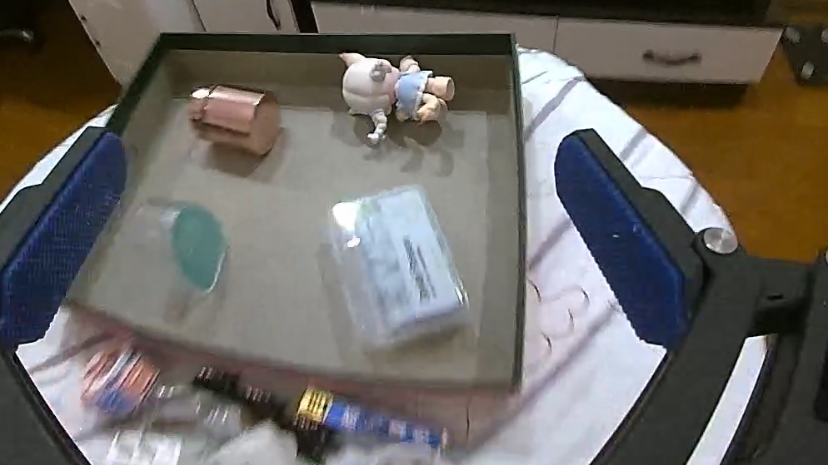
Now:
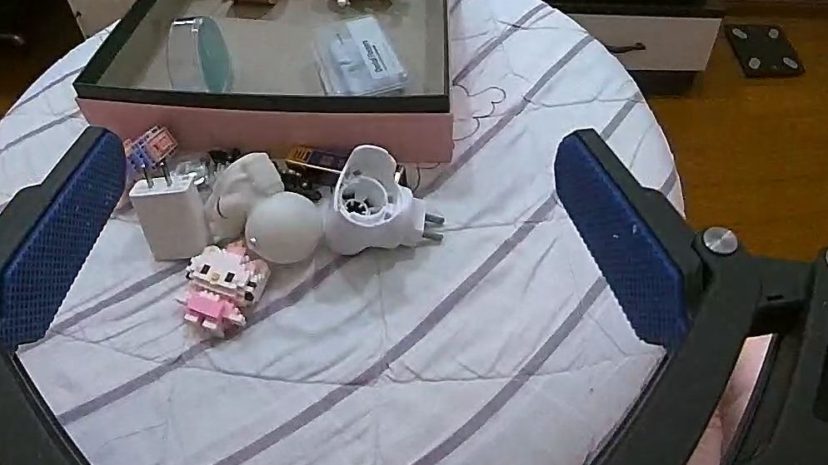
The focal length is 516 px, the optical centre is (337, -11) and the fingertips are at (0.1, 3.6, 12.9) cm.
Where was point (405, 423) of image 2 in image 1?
out of view
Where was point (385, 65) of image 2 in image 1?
[434, 287]
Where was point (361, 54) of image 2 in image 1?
[399, 256]
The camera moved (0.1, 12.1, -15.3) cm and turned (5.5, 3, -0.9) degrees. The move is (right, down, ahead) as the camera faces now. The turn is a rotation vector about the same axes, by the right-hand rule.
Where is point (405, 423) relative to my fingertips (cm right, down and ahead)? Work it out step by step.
In image 1: out of view, so can't triangulate
Depth ≈ 18.0 cm
Right of the camera ≈ 3.3 cm
Down from the camera ≈ 21.0 cm
From the fingertips = (right, down, depth) − fingertips = (3.3, 21.0, 18.0) − (0.1, 3.6, 12.9) = (3.2, 17.4, 5.1) cm
Would the fingertips close on that exact spot? no
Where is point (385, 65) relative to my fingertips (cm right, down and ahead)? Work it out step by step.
In image 1: (434, 287)
Lens distortion: too large to triangulate
Depth ≈ 37.1 cm
Right of the camera = (x − centre x) × depth / focal length = (385 − 337) × 37.1 / 516 = 3.5 cm
Down from the camera = (y − centre y) × depth / focal length = (65 − (-11)) × 37.1 / 516 = 5.5 cm
From the fingertips = (right, down, depth) − fingertips = (3.5, 5.5, 37.1) − (0.1, 3.6, 12.9) = (3.4, 1.9, 24.2) cm
Would the fingertips close on that exact spot? no
